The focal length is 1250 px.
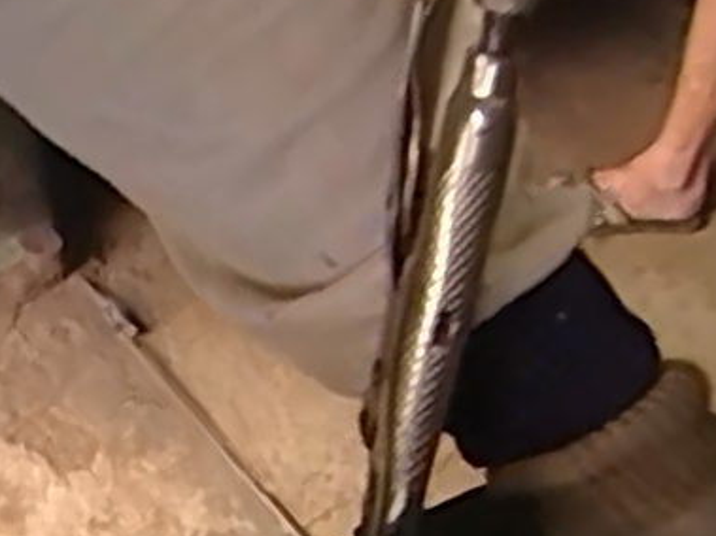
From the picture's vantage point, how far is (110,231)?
1.67 meters

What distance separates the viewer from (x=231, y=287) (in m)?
0.37

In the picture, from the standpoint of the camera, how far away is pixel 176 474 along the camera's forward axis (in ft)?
4.62

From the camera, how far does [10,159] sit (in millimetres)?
1520

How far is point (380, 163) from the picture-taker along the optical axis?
0.33m

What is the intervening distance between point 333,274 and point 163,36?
0.08 metres

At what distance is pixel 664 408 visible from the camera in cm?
34.9

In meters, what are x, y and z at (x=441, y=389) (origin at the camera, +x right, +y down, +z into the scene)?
(0.019, 0.029, 0.307)

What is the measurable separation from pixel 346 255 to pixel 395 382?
0.144ft

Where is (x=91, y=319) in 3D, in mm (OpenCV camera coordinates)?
(-340, 64, 1569)

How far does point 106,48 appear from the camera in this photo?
31.0cm

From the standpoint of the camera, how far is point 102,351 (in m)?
1.55

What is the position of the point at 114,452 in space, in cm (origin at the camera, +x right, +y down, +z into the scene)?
(-28.4, 21.5, 143.3)

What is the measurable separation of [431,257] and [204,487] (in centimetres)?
115.9

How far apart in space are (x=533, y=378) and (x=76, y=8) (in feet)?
0.54

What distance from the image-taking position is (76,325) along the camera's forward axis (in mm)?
1568

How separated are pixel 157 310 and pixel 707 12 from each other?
2.451 feet
